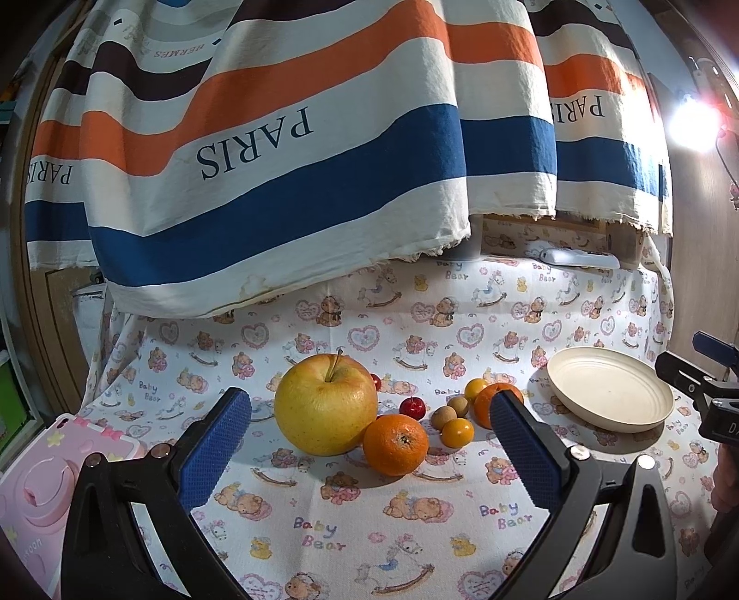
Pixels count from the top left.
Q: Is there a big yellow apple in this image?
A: Yes.
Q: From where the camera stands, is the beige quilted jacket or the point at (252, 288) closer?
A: No beige quilted jacket in this image.
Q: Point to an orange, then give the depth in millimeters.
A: (395, 443), 186 millimeters
